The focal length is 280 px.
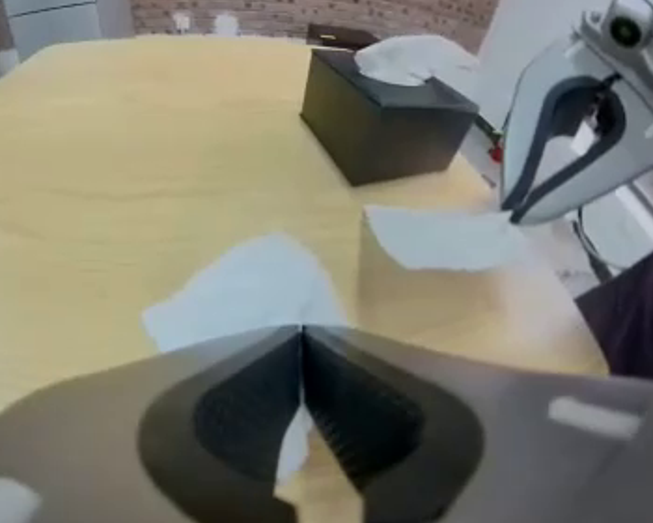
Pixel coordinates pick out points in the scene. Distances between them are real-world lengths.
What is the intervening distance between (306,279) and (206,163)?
12.1cm

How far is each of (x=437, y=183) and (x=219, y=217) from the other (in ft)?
0.614

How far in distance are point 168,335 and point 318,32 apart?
173.9 cm

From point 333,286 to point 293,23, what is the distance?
195.8 centimetres

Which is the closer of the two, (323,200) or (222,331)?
(222,331)

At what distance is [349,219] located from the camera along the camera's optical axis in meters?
0.195

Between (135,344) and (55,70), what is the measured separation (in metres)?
0.420

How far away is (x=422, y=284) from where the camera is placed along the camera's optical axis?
181mm

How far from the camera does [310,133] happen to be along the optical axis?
0.794 feet

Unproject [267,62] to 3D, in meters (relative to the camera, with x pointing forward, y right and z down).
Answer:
(0.329, -0.081, -0.281)

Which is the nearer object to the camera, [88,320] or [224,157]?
[88,320]

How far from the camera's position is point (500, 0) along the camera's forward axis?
138.0 cm

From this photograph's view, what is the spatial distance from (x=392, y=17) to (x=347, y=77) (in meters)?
2.020

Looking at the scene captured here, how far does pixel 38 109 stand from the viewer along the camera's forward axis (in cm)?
17.9

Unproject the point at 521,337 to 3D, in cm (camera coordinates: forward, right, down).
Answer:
(17.6, 12.9, 5.6)

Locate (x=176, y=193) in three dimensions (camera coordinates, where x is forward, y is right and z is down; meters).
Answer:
(0.172, -0.103, -0.043)

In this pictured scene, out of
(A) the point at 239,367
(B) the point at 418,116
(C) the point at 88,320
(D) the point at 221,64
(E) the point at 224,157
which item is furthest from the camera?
(D) the point at 221,64

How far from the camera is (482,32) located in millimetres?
1612

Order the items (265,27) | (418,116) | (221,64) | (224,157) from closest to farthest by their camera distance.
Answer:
(418,116) → (224,157) → (221,64) → (265,27)

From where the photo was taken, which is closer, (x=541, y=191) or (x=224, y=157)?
(x=541, y=191)

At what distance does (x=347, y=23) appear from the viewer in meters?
1.440

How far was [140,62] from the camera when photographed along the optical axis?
0.268 metres

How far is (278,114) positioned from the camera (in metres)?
0.250
